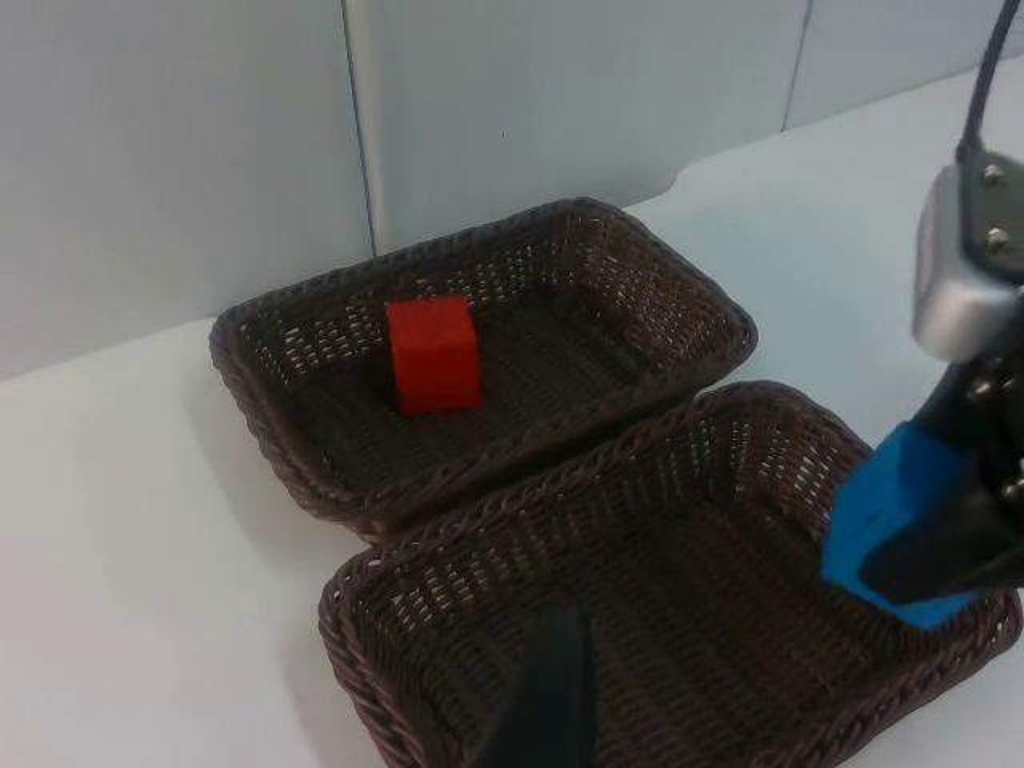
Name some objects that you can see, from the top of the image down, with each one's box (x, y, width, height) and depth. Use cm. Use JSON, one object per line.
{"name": "brown wicker basket", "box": [211, 200, 544, 342], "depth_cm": 66.8}
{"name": "red cube", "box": [387, 296, 95, 118], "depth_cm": 57.1}
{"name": "brown wicker basket", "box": [320, 384, 701, 384], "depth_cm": 54.1}

